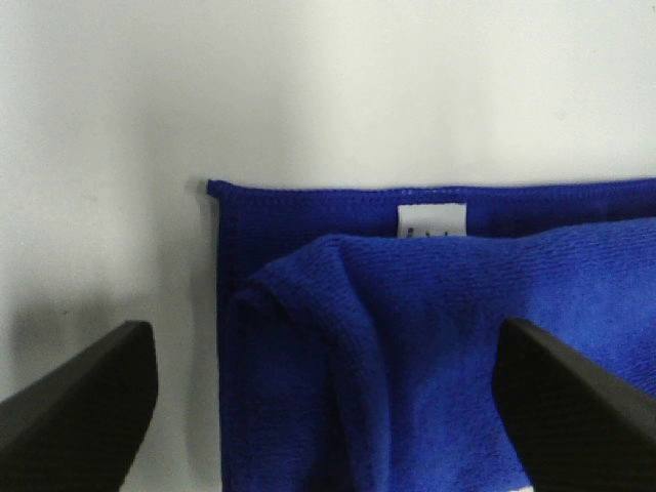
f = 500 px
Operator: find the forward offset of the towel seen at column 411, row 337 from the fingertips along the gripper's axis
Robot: 0.8 cm
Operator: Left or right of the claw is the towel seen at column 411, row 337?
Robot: Right
